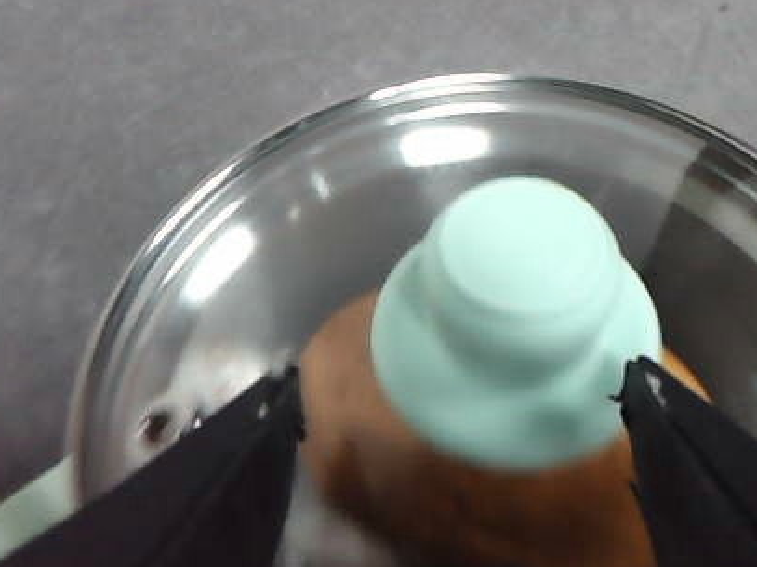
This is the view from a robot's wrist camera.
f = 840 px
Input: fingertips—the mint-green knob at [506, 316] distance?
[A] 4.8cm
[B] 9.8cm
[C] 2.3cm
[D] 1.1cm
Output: [D] 1.1cm
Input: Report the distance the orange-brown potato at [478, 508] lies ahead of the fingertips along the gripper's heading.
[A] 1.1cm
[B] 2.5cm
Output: [A] 1.1cm
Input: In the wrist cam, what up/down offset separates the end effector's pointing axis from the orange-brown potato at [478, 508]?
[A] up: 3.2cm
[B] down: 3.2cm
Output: [B] down: 3.2cm
